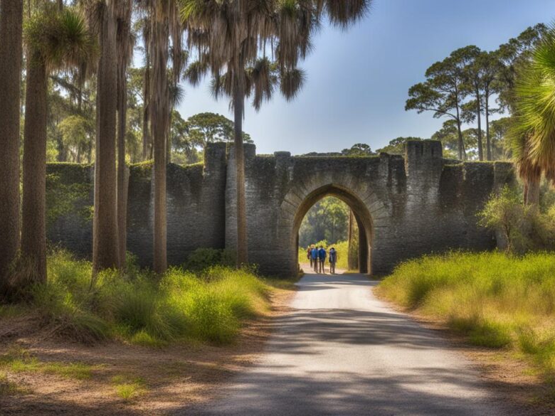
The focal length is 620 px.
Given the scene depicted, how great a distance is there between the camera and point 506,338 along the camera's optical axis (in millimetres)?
9647

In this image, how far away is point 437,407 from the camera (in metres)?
5.95

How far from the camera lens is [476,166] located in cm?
2743

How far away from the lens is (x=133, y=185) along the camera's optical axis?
28.2 metres

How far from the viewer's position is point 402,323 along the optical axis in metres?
12.4

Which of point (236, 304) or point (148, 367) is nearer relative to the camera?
point (148, 367)

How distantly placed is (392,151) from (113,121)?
5056 centimetres

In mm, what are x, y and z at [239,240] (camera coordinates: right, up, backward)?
(-1320, -1114, -21830)

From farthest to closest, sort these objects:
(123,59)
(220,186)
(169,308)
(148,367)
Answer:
1. (220,186)
2. (123,59)
3. (169,308)
4. (148,367)

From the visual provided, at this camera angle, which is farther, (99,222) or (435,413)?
(99,222)

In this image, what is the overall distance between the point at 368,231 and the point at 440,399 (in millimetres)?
24735

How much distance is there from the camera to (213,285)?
15.2m

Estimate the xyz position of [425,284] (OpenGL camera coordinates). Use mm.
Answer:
(3909, -2006, -16311)

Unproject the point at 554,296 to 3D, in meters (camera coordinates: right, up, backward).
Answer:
(5.70, -1.82, -12.63)

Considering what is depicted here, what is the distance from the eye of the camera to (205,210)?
28.0m

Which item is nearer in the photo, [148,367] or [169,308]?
[148,367]

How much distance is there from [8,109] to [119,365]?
5.69 meters

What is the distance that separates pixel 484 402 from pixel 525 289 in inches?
316

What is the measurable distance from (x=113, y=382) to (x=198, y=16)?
14.8 m

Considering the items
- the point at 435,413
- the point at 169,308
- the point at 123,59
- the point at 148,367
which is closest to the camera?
the point at 435,413

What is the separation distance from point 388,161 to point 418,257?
4.43 meters

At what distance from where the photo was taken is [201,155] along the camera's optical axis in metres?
62.1

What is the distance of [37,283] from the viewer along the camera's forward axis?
11080 millimetres
